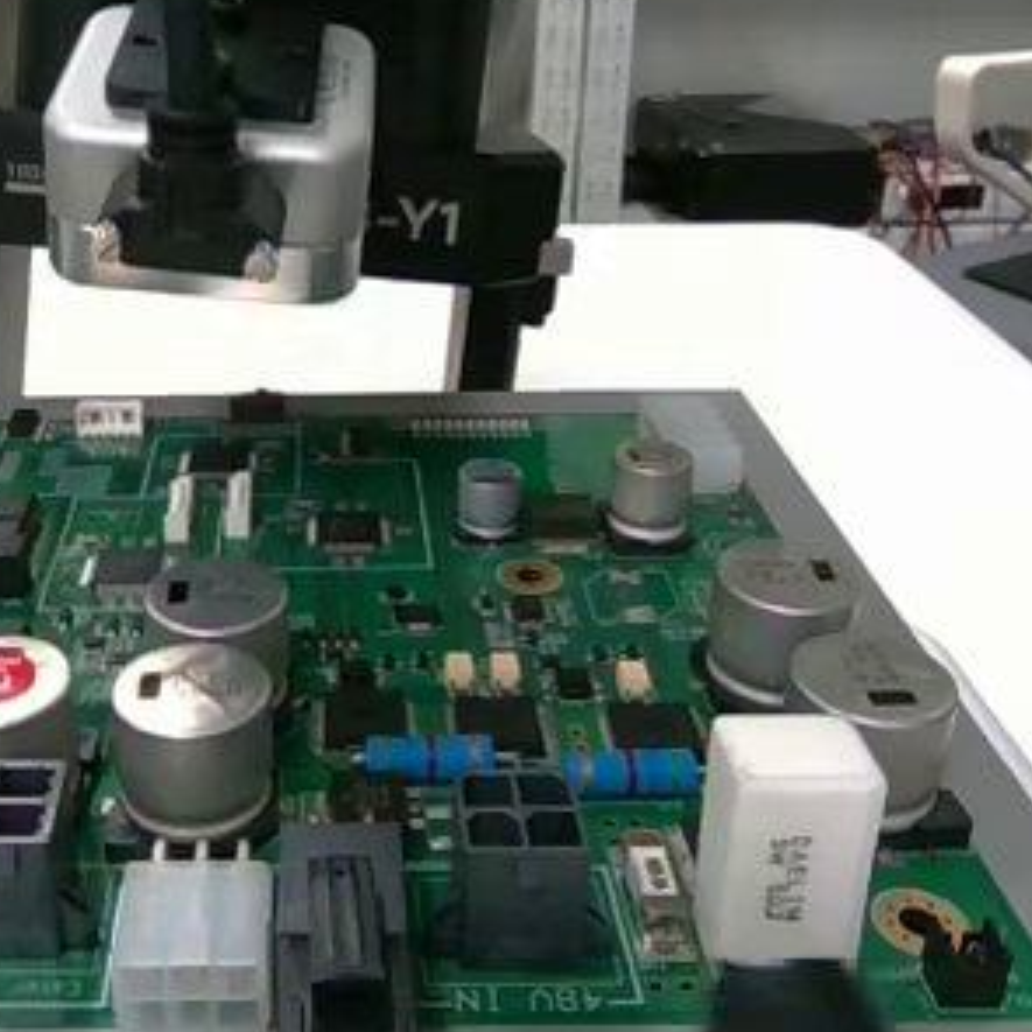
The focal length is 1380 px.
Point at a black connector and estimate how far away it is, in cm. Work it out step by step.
Location: (344, 928)
Edges: (278, 998), (414, 998)
Size in pixels = 414 - 278 = 136 px
Actual size ≈ 1.2 cm
Distance from the camera = focal length × actual size / size in pixels = 1380 × 1.2 / 136 = 12.2 cm
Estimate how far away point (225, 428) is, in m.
0.257
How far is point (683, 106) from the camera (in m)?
2.771
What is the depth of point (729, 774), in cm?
12.9
